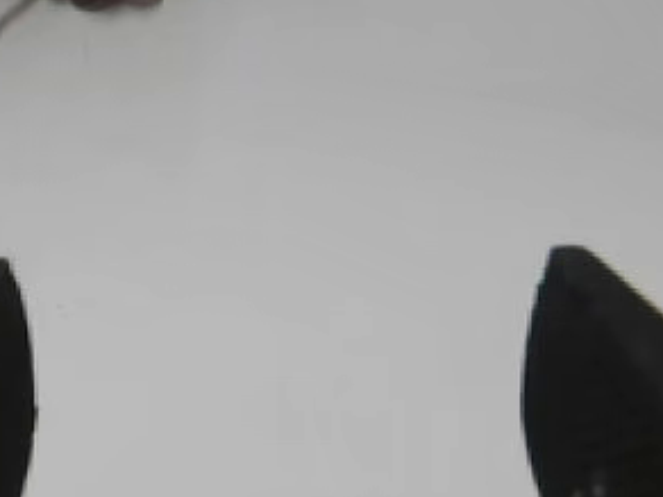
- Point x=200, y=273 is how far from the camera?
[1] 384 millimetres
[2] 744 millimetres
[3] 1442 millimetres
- [1]
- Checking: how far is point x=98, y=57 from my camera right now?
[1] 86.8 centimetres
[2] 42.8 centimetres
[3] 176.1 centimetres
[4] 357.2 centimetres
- [2]
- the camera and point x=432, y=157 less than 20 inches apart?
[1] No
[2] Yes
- [2]
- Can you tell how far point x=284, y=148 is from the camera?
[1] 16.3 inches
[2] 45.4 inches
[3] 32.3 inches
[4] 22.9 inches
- [1]
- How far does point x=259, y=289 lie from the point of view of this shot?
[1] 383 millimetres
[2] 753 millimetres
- [1]
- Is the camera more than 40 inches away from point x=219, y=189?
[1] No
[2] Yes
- [1]
